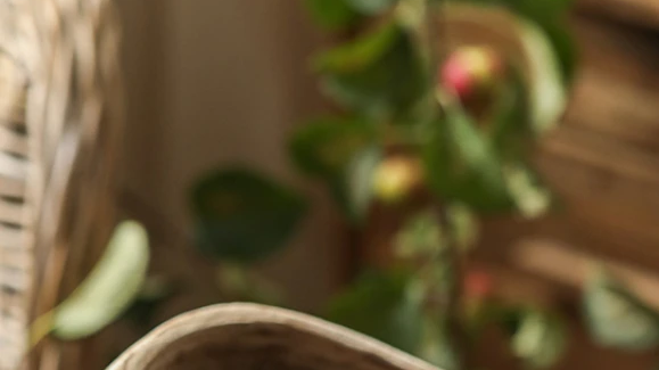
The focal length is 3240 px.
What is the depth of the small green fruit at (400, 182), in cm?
254.2
